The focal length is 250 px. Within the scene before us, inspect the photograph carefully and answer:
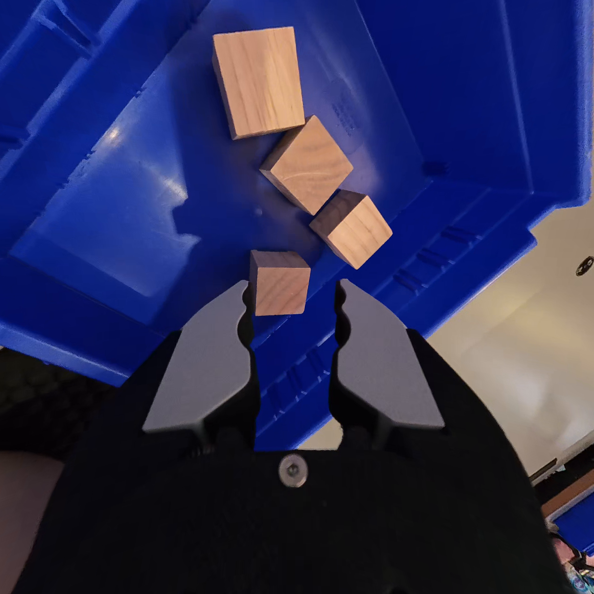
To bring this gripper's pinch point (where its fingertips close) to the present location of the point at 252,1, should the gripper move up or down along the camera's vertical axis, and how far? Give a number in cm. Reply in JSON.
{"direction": "up", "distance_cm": 15.6}

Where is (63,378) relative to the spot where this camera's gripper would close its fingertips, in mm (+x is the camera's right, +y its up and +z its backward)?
(-176, -68, -44)

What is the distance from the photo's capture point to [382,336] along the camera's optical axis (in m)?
0.090

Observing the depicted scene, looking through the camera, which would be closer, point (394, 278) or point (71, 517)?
point (71, 517)

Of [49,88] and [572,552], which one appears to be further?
[572,552]

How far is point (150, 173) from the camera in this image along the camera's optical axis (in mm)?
160

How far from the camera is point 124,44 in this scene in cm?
10.6

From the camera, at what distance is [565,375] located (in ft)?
1.979

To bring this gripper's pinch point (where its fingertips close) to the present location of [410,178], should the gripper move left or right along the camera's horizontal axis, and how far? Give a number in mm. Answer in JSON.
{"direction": "right", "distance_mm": 98}

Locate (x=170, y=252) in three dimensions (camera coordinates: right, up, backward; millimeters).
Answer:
(-94, 33, -185)

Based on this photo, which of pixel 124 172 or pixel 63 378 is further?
pixel 63 378

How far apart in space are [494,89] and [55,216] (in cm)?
26.4

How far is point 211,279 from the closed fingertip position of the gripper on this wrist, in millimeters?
90

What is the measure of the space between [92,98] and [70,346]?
134 mm

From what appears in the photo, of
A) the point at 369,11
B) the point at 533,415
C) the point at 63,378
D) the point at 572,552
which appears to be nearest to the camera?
the point at 369,11

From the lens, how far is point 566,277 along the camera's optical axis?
1.351ft

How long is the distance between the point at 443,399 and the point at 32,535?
293 millimetres

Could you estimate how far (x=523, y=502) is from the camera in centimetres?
4.9

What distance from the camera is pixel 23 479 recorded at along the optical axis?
19.6 centimetres

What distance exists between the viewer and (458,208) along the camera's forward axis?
0.619 feet

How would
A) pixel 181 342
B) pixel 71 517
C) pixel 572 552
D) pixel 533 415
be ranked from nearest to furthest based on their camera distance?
pixel 71 517
pixel 181 342
pixel 533 415
pixel 572 552

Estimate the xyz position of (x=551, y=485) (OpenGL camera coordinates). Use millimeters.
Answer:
(1068, -793, -1047)

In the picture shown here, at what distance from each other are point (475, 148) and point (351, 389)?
18.8cm

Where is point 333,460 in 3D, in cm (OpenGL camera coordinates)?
(0.8, -3.4, -5.2)

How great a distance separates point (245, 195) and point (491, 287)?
323mm

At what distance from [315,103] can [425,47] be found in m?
0.067

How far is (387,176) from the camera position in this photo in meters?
0.206
